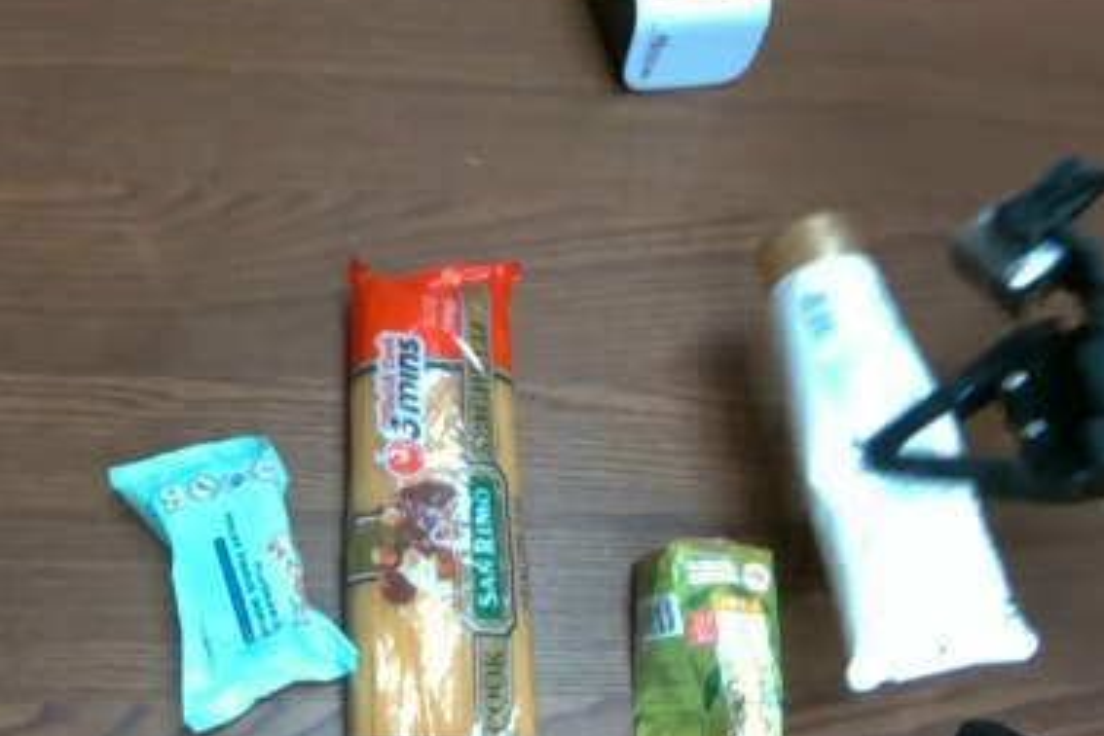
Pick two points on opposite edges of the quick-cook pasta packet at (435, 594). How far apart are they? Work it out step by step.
Real span ≈ 8.0 cm
Endpoints: (349, 594), (527, 594)
Span in pixels = 527 - 349 = 178 px
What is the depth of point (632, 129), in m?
0.588
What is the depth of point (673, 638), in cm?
42.7
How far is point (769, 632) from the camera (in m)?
0.421
